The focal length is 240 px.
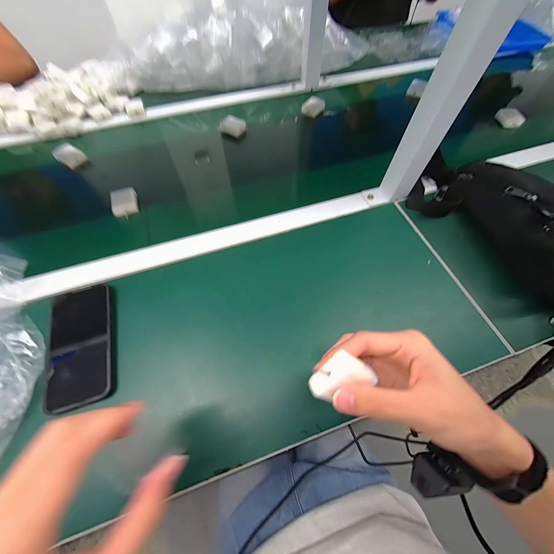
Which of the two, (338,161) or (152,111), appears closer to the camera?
(152,111)

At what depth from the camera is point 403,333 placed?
0.682ft

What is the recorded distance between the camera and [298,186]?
0.970 metres

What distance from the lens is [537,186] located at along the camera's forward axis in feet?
1.235

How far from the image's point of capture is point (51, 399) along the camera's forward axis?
293mm

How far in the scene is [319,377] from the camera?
0.193m

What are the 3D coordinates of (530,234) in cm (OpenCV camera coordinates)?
(37.1, -6.2, 34.9)

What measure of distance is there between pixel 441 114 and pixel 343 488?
59.9 cm

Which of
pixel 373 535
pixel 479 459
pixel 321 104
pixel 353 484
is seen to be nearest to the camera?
pixel 479 459

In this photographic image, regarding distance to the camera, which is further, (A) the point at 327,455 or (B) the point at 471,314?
(A) the point at 327,455

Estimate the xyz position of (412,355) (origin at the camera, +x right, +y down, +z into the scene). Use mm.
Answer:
(114, 66, 201)

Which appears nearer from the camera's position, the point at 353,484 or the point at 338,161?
the point at 353,484

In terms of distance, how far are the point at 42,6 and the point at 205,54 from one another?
876 millimetres

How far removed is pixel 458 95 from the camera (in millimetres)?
305

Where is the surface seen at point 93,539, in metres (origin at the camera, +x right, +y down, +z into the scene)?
(-0.112, 0.161, 0.146)

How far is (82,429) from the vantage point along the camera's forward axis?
0.151 m

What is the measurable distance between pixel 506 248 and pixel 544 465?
311 mm

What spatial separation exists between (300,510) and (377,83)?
1535 millimetres

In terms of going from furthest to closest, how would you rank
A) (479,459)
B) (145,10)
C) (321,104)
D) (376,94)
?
(376,94) > (145,10) > (321,104) > (479,459)

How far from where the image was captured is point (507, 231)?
1.241 ft

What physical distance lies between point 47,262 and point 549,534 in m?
1.463

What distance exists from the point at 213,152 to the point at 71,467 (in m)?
1.703

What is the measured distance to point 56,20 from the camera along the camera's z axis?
922 millimetres
